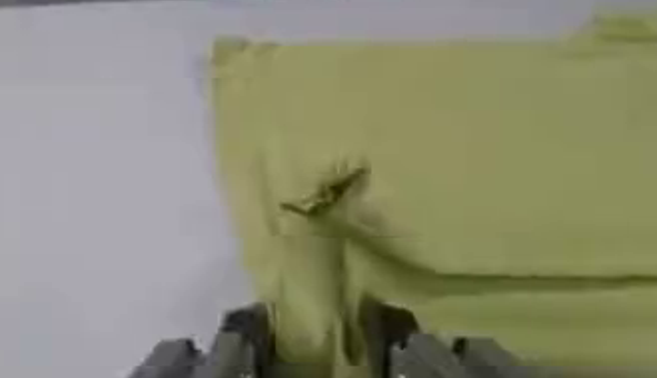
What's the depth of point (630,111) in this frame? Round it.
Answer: 0.39 meters.
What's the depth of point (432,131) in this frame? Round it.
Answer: 0.36 meters.
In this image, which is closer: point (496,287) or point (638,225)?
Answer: Point (496,287).
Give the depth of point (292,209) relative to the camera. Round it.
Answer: 0.28 meters.
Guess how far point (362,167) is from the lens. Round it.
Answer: 0.32 meters.
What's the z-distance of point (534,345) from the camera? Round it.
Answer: 0.23 meters.
